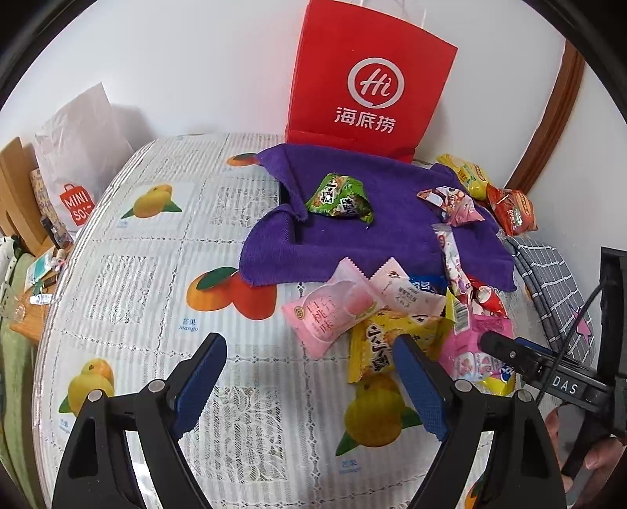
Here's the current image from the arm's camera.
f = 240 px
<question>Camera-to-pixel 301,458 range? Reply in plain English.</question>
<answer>About 13.7 centimeters from the camera.</answer>
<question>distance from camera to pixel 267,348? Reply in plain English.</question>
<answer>I'd estimate 18.7 centimeters.</answer>
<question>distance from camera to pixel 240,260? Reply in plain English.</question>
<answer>21.2 centimeters or so.</answer>
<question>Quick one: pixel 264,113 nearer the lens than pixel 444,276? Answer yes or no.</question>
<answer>no</answer>
